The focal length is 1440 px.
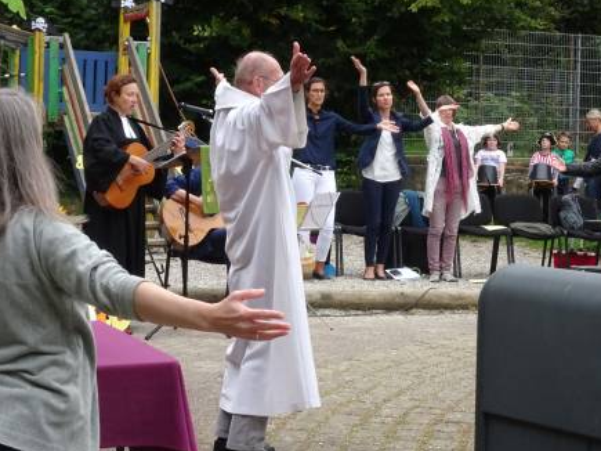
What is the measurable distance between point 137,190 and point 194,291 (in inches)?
98.1

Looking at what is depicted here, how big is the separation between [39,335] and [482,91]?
20404 millimetres

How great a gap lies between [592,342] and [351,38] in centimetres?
2270

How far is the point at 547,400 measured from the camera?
368 centimetres

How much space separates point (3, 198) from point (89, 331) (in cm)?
38

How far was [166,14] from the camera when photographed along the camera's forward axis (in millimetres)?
26370

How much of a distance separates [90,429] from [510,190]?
759 inches

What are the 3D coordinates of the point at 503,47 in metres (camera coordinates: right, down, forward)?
(3.36, -2.94, 23.62)

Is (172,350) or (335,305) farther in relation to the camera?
(335,305)

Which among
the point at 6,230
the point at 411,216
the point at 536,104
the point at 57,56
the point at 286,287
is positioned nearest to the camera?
the point at 6,230

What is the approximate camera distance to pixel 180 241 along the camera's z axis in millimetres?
12344

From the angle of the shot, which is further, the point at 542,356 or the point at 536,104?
the point at 536,104

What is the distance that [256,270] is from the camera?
6768mm

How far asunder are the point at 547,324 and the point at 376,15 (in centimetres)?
2225

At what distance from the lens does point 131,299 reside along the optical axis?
3.16m

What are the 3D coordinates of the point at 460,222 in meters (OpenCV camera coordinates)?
(1.70, -0.04, 15.16)

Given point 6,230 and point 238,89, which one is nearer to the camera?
point 6,230

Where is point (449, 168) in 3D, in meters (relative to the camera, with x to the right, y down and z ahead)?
(1.51, -0.58, 14.51)

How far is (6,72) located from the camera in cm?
2301

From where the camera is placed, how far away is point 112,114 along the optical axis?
10652 millimetres

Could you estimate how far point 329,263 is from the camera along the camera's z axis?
14.9m

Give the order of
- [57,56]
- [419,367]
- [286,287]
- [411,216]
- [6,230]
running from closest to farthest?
[6,230]
[286,287]
[419,367]
[411,216]
[57,56]

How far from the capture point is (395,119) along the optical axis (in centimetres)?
1453
